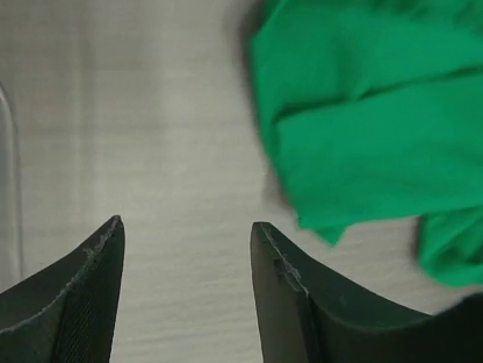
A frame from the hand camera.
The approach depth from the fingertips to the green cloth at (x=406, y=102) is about 13.5 centimetres.
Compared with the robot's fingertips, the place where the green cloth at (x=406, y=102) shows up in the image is higher.
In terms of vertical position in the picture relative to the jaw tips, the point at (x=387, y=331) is further down.
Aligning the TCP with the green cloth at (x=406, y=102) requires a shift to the right.
